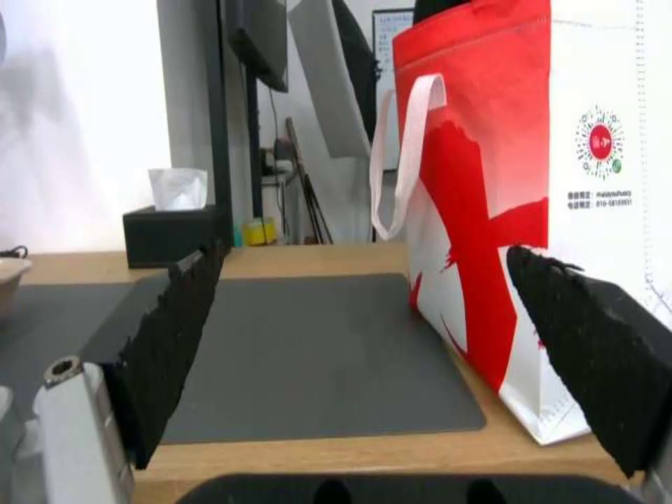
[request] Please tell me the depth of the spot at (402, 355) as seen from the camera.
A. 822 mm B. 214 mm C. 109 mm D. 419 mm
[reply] D
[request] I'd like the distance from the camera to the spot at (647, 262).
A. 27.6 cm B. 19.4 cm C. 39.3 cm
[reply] A
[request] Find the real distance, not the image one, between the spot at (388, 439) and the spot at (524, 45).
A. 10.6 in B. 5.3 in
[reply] A
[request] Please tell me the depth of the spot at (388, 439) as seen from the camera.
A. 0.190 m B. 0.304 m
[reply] B
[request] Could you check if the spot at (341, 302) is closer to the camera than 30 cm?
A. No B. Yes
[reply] A
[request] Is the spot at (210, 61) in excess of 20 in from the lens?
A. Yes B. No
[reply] A
